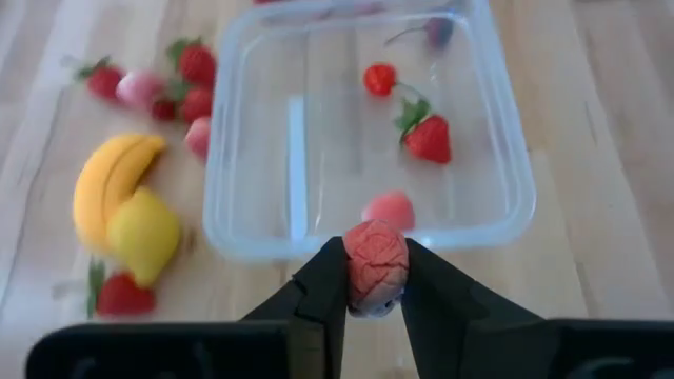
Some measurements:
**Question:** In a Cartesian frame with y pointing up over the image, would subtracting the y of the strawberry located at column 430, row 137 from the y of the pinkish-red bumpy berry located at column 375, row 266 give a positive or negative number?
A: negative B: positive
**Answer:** A

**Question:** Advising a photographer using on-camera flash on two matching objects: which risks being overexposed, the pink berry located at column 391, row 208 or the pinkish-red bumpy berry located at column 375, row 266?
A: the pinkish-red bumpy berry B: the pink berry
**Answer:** A

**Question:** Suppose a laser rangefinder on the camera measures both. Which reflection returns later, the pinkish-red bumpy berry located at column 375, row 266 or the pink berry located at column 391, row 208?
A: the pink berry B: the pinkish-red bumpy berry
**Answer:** A

